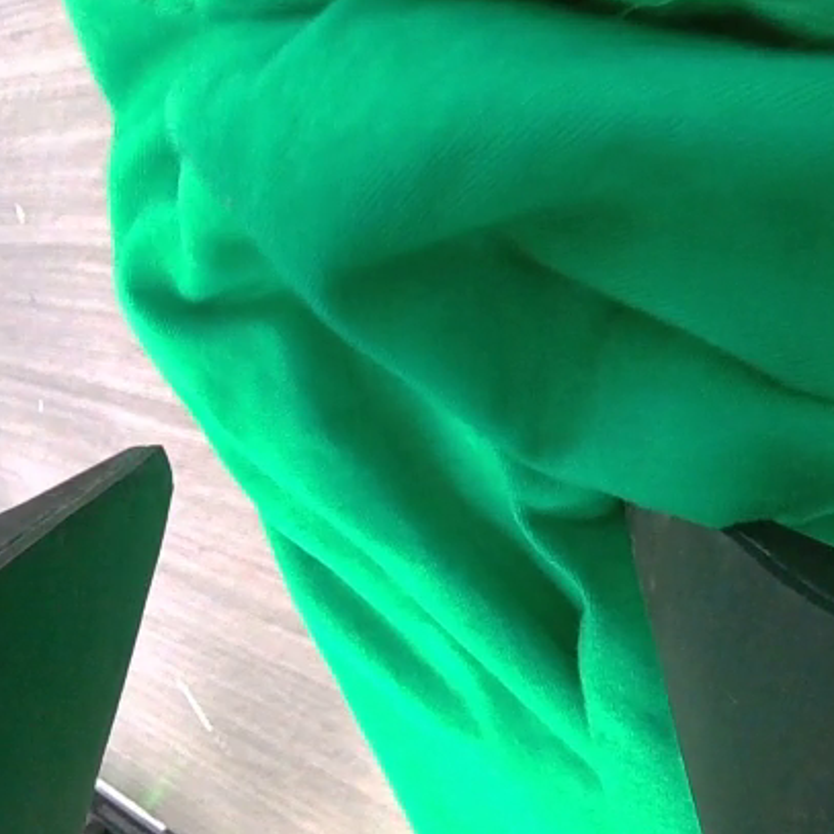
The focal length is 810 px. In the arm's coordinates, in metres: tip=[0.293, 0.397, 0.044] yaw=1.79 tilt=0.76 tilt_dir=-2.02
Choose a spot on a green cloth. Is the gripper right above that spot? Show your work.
Green cloth: at (535, 210)
Where the gripper would land: (393, 479)
Gap right in the picture ~ 0.030 m
Gap up in the picture ~ 0.056 m
Picture right, in the arm's axes = (cos(yaw), sin(yaw)) = (cos(1.79), sin(1.79)) = (-0.217, 0.976)
Picture up, in the arm's axes = (-sin(yaw), cos(yaw)) = (-0.976, -0.217)
Move = gap right * picture right + gap up * picture up = 0.030 * (-0.217, 0.976) + 0.056 * (-0.976, -0.217) = (-0.061, 0.017) m
Goal = tip + move = (0.293, 0.397) + (-0.061, 0.017) = (0.232, 0.414) m
Distance to move = sqrt((-0.061)**2 + 0.017**2) = 0.063 m
Lined up (within 0.02 m)? 0.063 >= 0.02, so no
